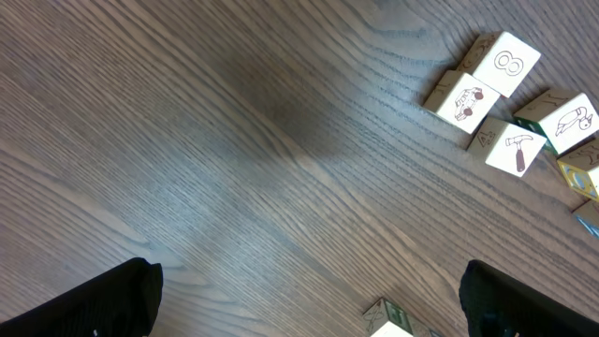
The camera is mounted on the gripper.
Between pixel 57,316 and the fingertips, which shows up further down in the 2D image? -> Pixel 57,316 is further down in the 2D image.
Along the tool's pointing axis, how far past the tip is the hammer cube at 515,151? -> That'd be 12.2 centimeters.
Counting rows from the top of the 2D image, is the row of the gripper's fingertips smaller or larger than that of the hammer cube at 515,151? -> The row number is larger for the gripper's fingertips.
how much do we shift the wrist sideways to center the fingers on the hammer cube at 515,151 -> 14.9 centimeters to the right, roughly.
